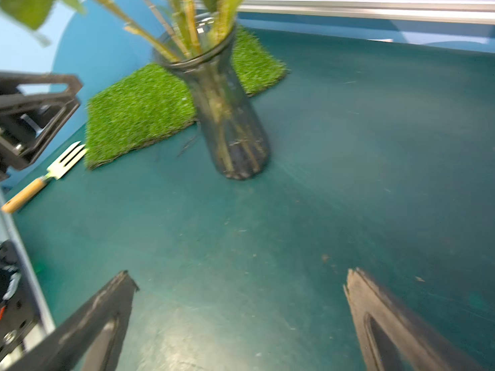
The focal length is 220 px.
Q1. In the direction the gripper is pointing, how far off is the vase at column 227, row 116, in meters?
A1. 0.235 m

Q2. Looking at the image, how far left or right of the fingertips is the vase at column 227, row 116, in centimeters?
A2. left by 1.3 cm

